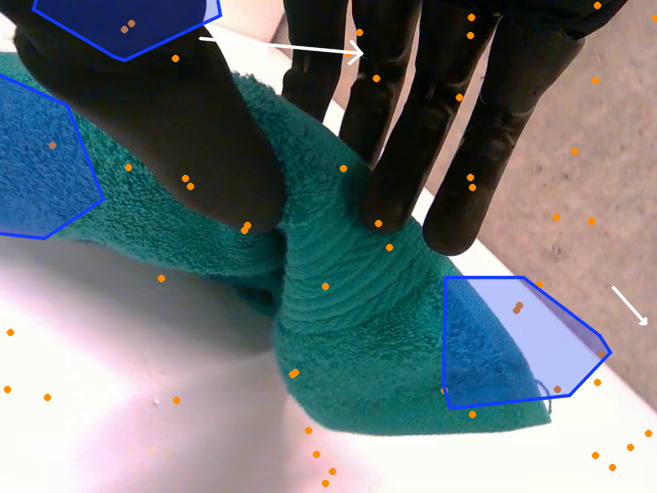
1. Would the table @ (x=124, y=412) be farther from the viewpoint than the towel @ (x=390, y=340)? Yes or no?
Yes.
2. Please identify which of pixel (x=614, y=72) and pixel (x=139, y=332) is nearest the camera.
Pixel (x=139, y=332).
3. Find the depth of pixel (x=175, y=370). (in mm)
~239 millimetres.
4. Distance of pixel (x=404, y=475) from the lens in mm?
~275 millimetres.
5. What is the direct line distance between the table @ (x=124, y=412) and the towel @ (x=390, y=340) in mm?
~152 millimetres.
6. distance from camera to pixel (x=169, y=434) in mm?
~213 millimetres.
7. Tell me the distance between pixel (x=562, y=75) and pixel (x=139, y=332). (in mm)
~672 millimetres.
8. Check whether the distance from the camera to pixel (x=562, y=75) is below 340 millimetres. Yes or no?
No.
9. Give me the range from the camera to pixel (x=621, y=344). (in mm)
~600 millimetres.
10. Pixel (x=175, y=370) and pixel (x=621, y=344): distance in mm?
~648 millimetres.
